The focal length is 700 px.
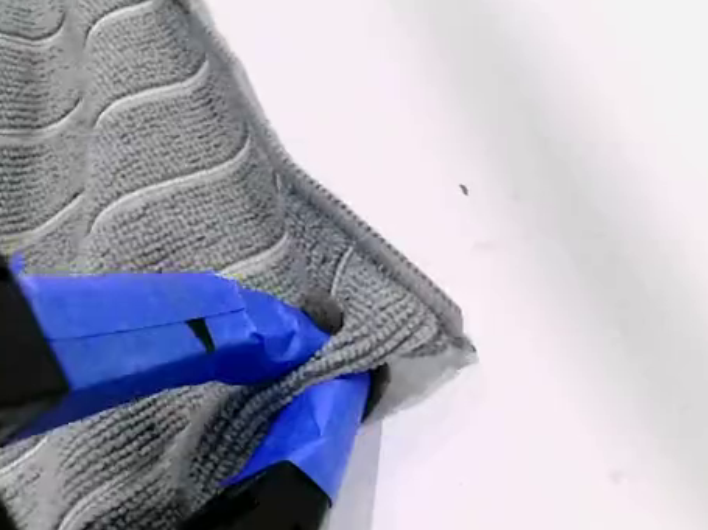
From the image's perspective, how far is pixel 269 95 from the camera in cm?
17.0

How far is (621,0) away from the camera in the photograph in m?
0.151

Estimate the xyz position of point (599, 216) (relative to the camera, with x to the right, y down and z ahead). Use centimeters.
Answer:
(5.0, -1.0, 14.0)

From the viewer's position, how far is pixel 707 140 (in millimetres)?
137

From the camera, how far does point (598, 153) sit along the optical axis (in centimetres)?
14.3

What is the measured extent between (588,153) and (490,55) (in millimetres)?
33

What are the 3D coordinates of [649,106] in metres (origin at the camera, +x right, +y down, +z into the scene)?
(0.061, -0.033, 0.143)

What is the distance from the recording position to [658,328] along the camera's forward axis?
0.429 ft

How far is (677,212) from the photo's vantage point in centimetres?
13.5

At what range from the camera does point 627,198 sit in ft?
0.456

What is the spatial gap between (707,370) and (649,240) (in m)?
0.027

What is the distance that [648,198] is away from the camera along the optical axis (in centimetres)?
13.8

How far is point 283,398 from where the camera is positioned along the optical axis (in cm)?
13.0

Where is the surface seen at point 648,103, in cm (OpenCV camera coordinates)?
(6.1, -3.4, 14.3)
